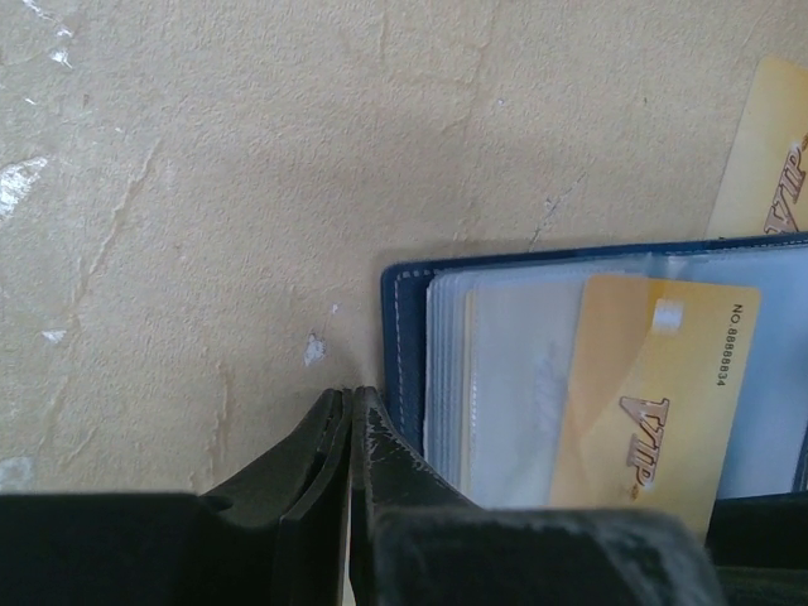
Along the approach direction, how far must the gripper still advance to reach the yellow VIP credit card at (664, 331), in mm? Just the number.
17
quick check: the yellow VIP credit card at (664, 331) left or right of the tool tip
right
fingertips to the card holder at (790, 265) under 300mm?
Yes.
